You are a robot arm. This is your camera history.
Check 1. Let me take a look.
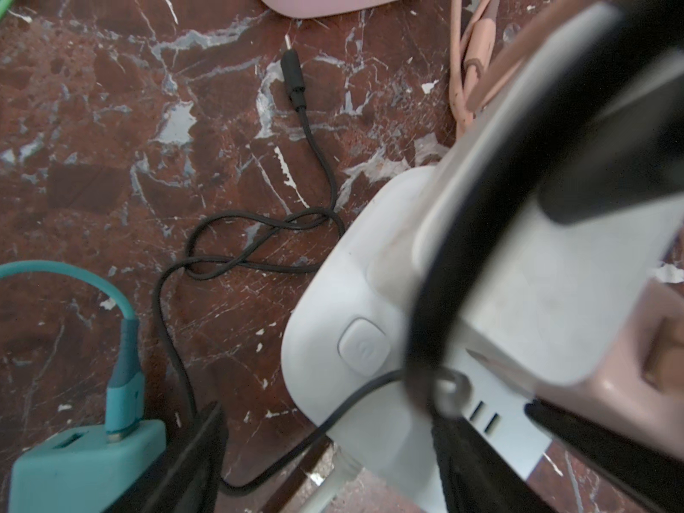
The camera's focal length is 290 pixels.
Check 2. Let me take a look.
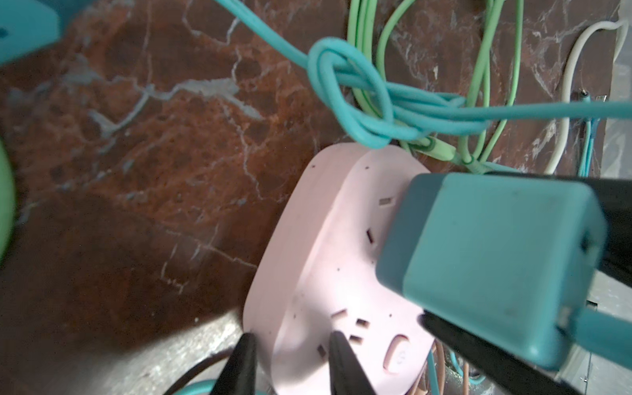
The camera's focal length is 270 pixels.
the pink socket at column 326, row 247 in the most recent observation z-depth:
8.8 centimeters.
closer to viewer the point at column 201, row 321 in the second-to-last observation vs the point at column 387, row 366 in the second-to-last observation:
The point at column 387, row 366 in the second-to-last observation.
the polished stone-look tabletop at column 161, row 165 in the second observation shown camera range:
8.2 centimeters.
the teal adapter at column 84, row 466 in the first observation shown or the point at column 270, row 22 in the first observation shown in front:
The teal adapter at column 84, row 466 in the first observation shown.
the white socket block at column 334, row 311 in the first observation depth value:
9.7 centimeters.
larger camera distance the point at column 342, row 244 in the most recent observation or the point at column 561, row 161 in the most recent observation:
The point at column 561, row 161 in the most recent observation.
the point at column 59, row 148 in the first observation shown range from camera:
11.9 centimeters.
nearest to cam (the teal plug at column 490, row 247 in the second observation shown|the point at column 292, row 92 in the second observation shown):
The teal plug at column 490, row 247 in the second observation shown.
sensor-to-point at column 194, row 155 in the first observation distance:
12.6 centimeters.
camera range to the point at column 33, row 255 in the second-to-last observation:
11.5 centimeters.
